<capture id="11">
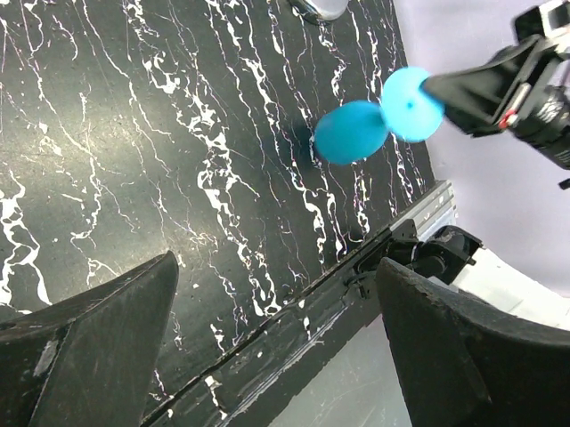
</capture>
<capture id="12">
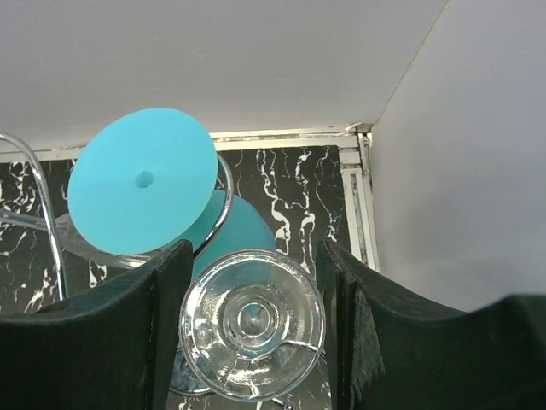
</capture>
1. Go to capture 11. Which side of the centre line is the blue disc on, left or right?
right
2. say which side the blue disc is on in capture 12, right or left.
left
